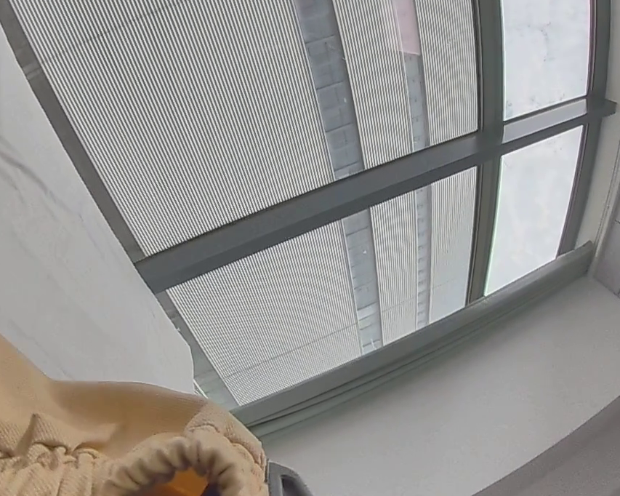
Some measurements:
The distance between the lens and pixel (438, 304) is 213.6 centimetres.
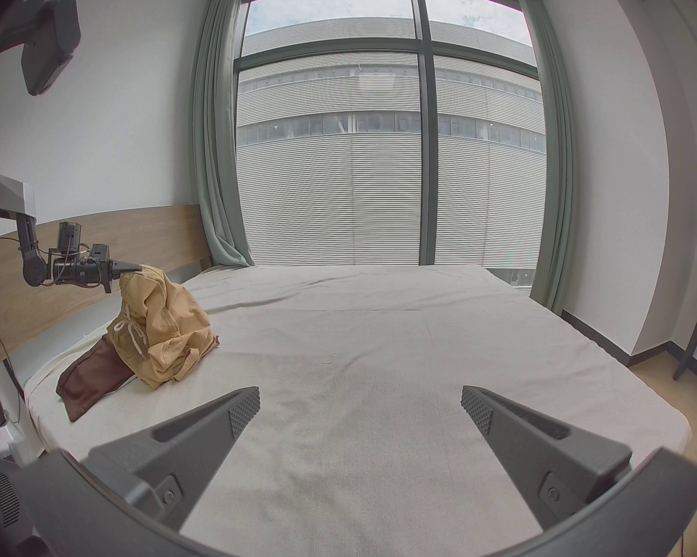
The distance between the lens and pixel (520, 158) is 116.5 centimetres.
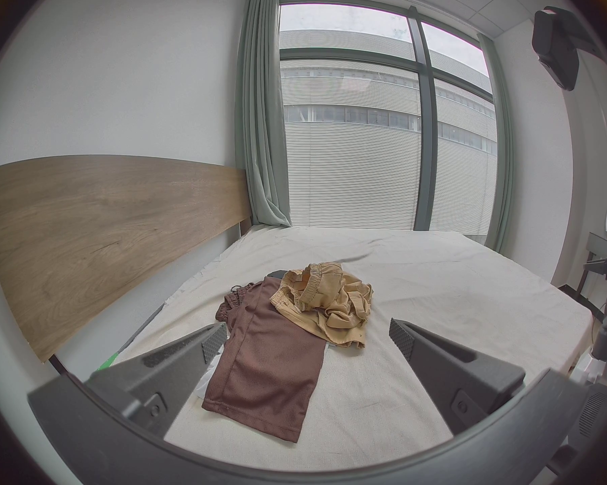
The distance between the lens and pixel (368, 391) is 27.2 centimetres.
